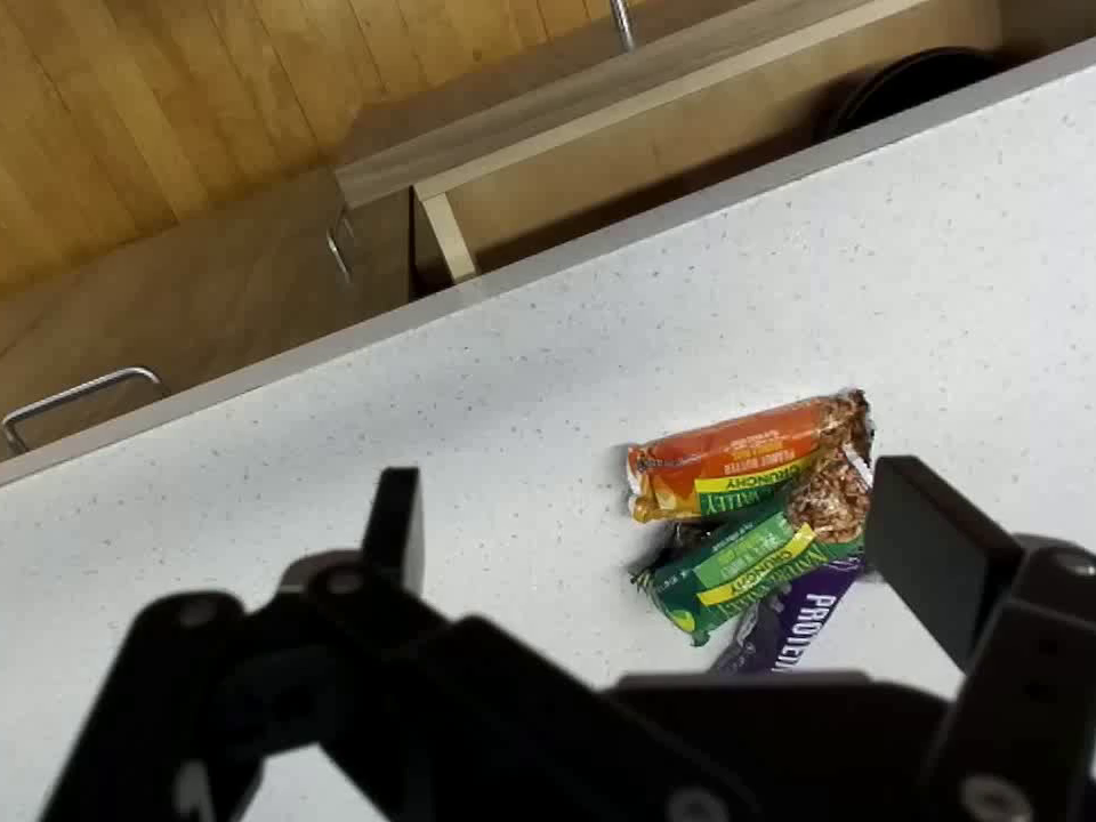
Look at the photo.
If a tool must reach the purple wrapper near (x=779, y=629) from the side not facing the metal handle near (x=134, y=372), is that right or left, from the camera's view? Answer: right
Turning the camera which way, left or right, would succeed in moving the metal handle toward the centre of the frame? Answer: left
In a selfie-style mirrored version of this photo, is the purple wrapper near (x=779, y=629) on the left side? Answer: yes
